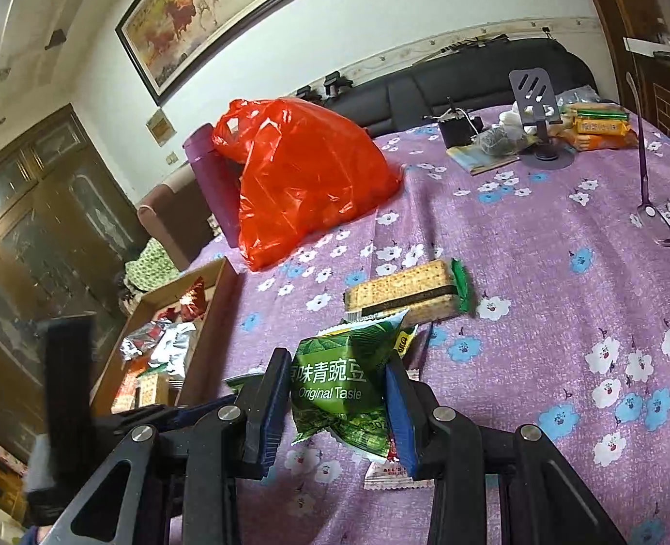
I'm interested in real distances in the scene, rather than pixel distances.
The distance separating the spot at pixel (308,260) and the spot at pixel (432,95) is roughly 125.8cm.
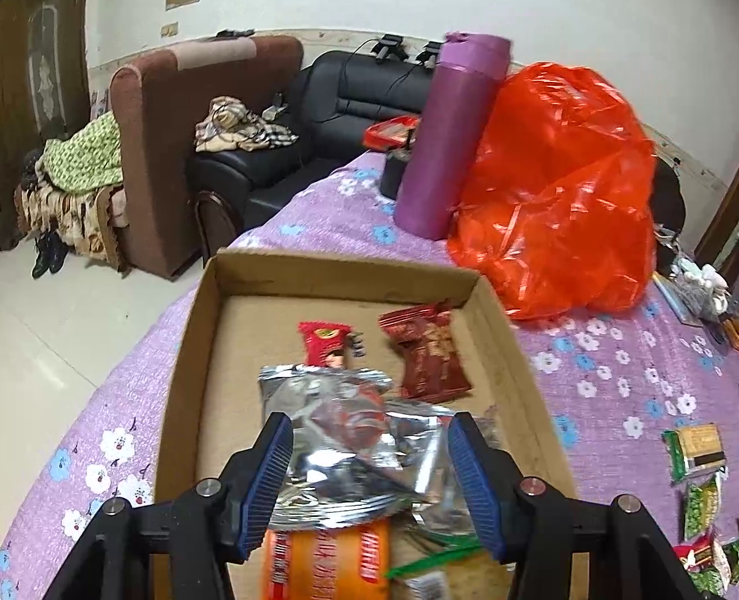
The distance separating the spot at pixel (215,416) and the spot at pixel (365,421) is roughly 9.3cm.
